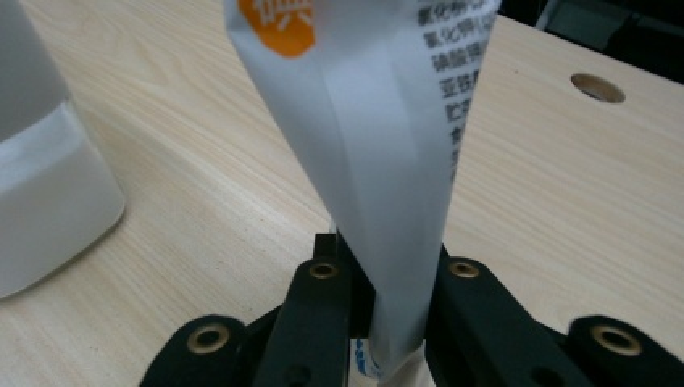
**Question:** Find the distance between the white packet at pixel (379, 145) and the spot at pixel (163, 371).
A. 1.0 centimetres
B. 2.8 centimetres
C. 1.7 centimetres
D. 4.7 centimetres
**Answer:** D. 4.7 centimetres

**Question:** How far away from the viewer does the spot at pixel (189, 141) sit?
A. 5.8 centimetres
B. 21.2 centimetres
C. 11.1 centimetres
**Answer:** B. 21.2 centimetres

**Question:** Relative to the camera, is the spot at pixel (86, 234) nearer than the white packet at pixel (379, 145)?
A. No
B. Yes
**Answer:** A. No

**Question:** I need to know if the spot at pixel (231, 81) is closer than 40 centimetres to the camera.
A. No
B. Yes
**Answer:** B. Yes

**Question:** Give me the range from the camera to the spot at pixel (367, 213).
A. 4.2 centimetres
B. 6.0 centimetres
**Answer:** B. 6.0 centimetres

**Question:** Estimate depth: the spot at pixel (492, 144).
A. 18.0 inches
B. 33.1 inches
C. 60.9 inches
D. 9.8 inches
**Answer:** D. 9.8 inches

